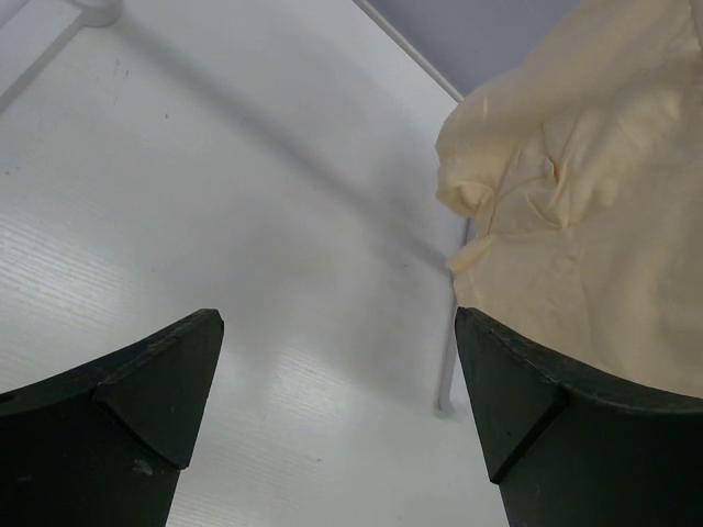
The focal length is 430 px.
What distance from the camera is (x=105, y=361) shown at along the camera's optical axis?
9.7 cm

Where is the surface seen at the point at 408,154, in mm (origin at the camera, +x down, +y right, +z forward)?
(-153, 71, 568)

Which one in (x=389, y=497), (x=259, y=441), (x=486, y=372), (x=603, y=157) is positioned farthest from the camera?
(x=389, y=497)

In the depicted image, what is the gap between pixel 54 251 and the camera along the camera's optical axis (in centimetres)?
33.7

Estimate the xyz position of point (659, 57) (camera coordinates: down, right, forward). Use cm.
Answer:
(-13.6, 19.6, 27.3)

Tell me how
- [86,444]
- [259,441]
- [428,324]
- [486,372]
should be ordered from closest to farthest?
[86,444] < [486,372] < [259,441] < [428,324]

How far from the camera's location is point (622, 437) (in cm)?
5.9

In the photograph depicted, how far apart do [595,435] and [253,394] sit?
379mm

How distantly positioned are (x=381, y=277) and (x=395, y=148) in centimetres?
17.3

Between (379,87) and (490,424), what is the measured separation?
0.522 m

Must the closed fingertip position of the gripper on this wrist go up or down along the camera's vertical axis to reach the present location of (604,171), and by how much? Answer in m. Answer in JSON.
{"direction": "up", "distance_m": 0.083}

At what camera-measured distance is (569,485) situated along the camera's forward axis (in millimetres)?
75

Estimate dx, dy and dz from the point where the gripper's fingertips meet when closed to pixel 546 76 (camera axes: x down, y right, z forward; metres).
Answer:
(-0.162, 0.150, 0.170)

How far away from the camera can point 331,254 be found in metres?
0.480

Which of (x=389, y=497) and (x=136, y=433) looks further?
(x=389, y=497)

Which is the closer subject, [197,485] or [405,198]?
[197,485]

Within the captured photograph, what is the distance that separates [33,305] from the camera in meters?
0.325

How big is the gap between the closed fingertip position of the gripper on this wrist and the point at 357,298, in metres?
0.342

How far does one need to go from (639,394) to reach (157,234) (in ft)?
1.266

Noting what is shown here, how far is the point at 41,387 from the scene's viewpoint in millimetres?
84

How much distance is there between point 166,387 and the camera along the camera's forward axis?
0.108 metres

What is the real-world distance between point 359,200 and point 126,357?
430 millimetres

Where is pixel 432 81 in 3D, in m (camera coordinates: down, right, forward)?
(-0.270, 0.112, 0.616)

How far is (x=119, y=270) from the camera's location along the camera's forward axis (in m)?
0.361

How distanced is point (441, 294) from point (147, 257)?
353 mm

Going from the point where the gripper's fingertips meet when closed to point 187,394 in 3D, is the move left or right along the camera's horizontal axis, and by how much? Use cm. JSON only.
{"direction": "left", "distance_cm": 4.2}

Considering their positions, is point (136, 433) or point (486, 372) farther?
point (486, 372)
